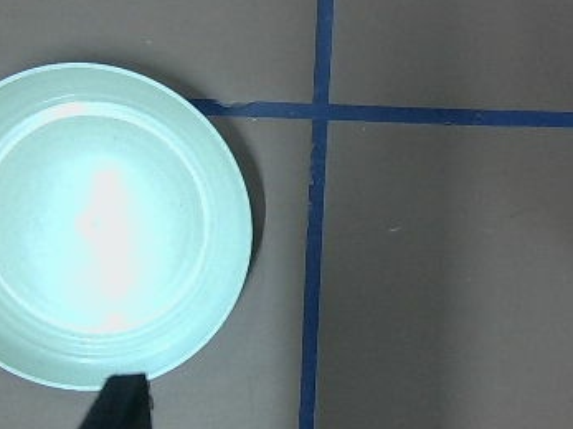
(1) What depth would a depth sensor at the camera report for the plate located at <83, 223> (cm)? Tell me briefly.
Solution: The plate located at <83, 223> sits about 47.9 cm away.
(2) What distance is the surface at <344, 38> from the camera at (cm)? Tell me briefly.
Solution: 46.5 cm, roughly.
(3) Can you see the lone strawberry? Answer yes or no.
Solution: no
